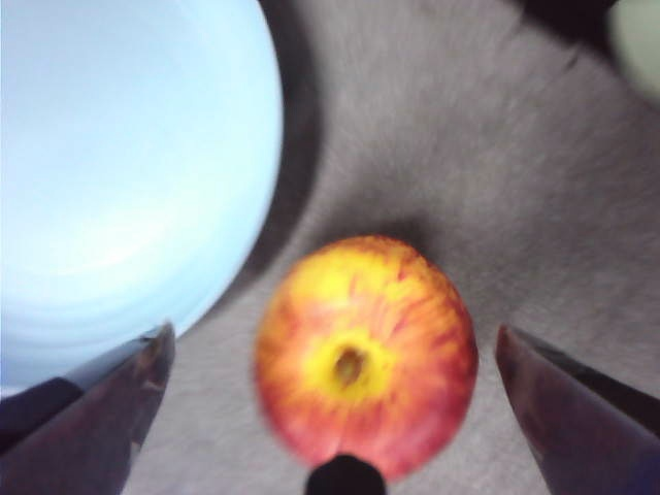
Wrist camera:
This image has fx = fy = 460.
If I'm looking through this camera, how far away is the spot at 568,350? Answer: approx. 18.6 cm
how far behind the apple @ 366,356, depth-wise, is the spot at 78,222? Answer: approx. 6.3 cm
Give me the depth of the spot at 399,292. Answer: approx. 12.6 cm
Find the distance between the blue plate @ 114,175 and the camera. Answer: approx. 19.0 cm
What distance is the spot at 264,121 from the camera at? Answer: approx. 16.9 cm
Could you estimate how far the spot at 619,330 is from the camera? Answer: approx. 18.5 cm
Compute the depth of the spot at 540,134 in camera coordinates. Answer: approx. 18.4 cm
